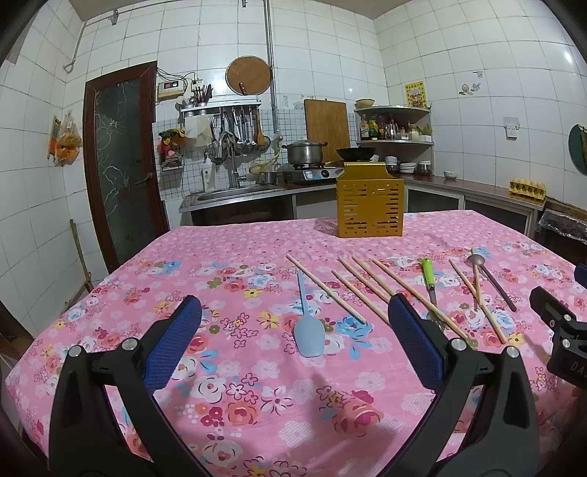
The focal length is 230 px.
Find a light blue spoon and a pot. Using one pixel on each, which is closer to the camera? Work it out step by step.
Light blue spoon: pixel (307, 327), depth ≈ 23.1 cm
Pot: pixel (305, 152), depth ≈ 142.5 cm
Comparison: 23.1 < 142.5
Closer: light blue spoon
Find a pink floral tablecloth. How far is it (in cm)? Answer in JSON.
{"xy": [228, 286], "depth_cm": 33.2}
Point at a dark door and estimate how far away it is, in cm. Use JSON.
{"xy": [121, 161], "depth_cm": 126.0}
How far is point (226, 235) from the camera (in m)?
0.584
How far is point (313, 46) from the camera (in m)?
1.551
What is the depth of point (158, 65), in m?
1.129
